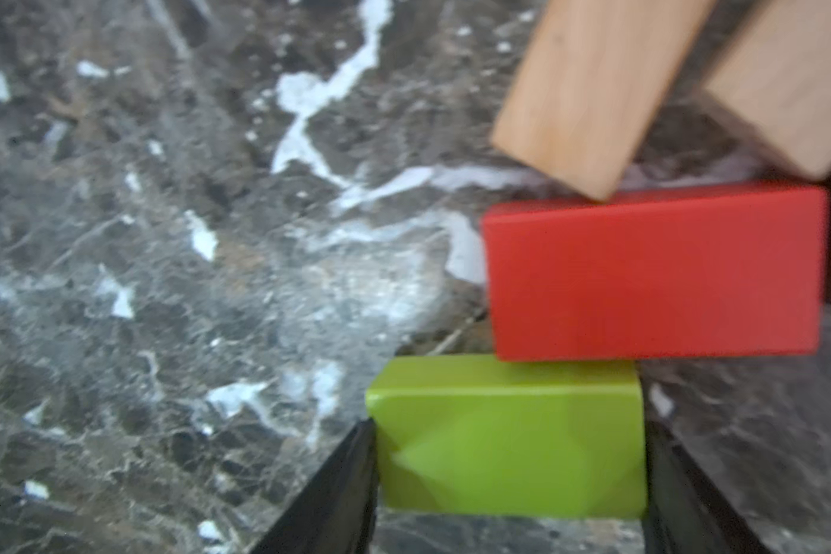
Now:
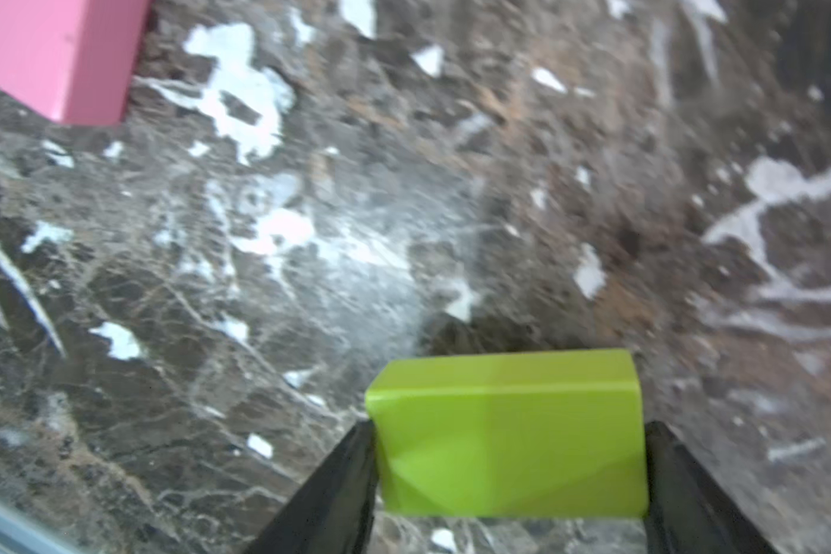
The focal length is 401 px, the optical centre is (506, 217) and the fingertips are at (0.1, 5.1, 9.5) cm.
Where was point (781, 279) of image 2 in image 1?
[351, 185]
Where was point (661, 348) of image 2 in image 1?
[288, 287]
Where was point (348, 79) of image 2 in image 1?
out of view
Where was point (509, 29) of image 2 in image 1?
[42, 36]
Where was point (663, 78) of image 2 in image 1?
[173, 32]
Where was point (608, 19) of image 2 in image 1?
out of view
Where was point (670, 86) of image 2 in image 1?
[182, 37]
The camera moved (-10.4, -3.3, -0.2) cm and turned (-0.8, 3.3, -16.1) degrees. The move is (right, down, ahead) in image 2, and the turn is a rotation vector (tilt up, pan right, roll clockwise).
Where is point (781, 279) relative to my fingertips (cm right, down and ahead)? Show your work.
In image 1: (351, 185)
Lens distortion: small
Without the rotation = (351, 185) rotated by (0.8, -3.3, 16.1) degrees = (340, 133)
Shift in x = 340 − 781 = -441 px
Pixels from centre = 340 − 506 = -166 px
Depth = (focal length × move right − pixels from centre × move ahead) ÷ shift = (401 × (-10.4) − (-166) × (-0.2)) ÷ (-441) = (-4170.4 − 33.2) ÷ (-441) = -4203.6 ÷ (-441) = 9.5 cm
Right of the camera = (x − centre x) × depth ÷ focal length = (781 − 506) × 9.5 ÷ 401 = 6.5 cm
Down from the camera = (y − centre y) × depth ÷ focal length = (279 − 217) × 9.5 ÷ 401 = 1.5 cm
From the fingertips = (right, down, depth) − fingertips = (6.5, 1.5, 9.5) − (0.1, 5.1, 9.5) = (6.4, -3.6, 0.0) cm
Between the fingers? no
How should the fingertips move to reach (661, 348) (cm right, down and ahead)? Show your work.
In image 1: (288, 287)
Lens distortion: small
Without the rotation = (288, 287) rotated by (0.8, -3.3, 16.1) degrees = (247, 215)
Shift in x = 247 − 661 = -414 px
Pixels from centre = 247 − 506 = -259 px
Depth = (focal length × move right − pixels from centre × move ahead) ÷ shift = (401 × (-10.4) − (-259) × (-0.2)) ÷ (-414) = (-4170.4 − 51.8) ÷ (-414) = -4222.2 ÷ (-414) = 10.2 cm
Right of the camera ≈ 3.9 cm
Down from the camera ≈ 3.1 cm
From the fingertips = (right, down, depth) − fingertips = (3.9, 3.1, 10.2) − (0.1, 5.1, 9.5) = (3.8, -2.0, 0.7) cm
Between the fingers? no
